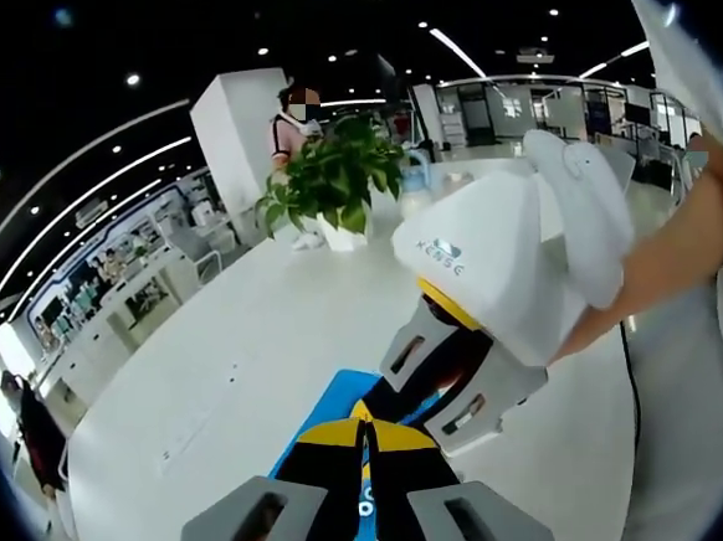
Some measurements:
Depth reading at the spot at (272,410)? approximately 33 centimeters
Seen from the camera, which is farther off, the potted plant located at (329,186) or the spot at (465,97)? the spot at (465,97)
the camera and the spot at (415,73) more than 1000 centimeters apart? nope
